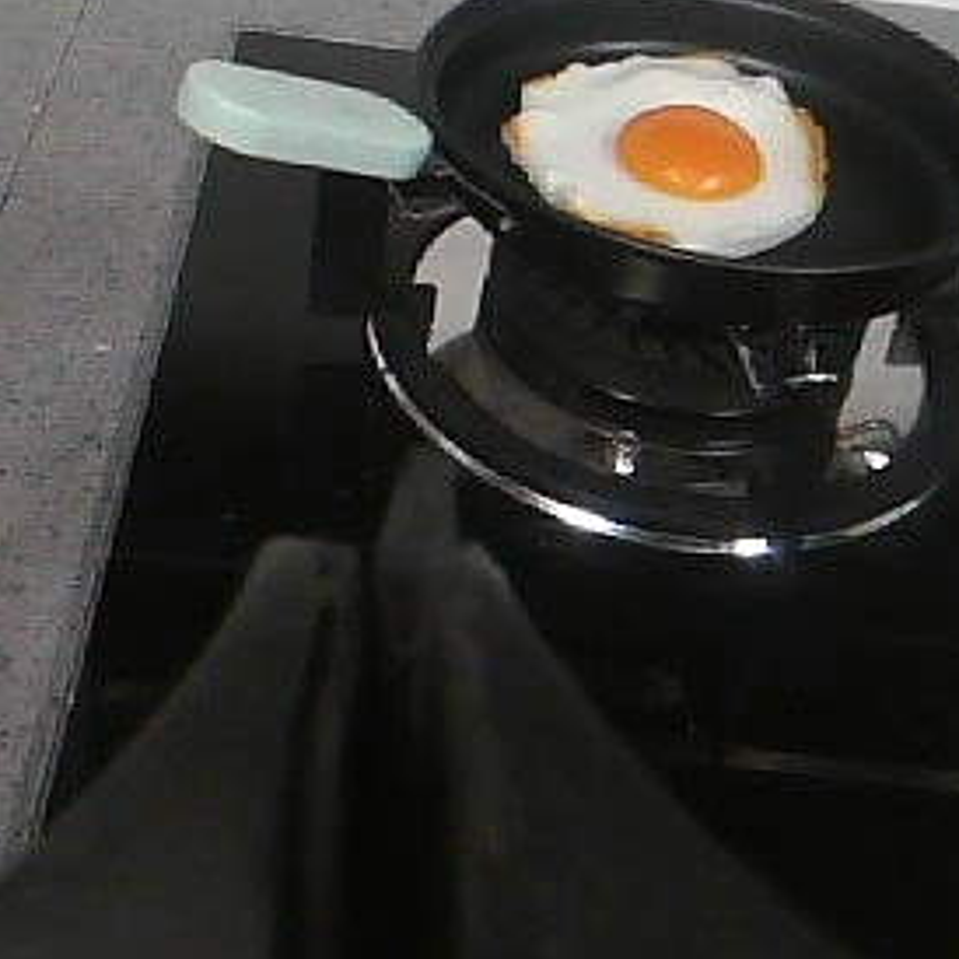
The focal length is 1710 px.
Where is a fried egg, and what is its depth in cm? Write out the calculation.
Position in the image: (687, 155)
Endpoints: (512, 155), (824, 155)
Size in pixels = 824 - 512 = 312 px
Actual size ≈ 8.8 cm
Depth = focal length * actual size / size in pixels = 1710 * 8.8 / 312 = 48.2 cm
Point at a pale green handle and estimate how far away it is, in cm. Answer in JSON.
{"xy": [260, 113], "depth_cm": 38.2}
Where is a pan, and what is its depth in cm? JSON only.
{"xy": [929, 159], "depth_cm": 48.7}
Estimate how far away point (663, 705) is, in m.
0.407
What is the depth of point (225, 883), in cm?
7.4
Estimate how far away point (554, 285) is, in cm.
47.4
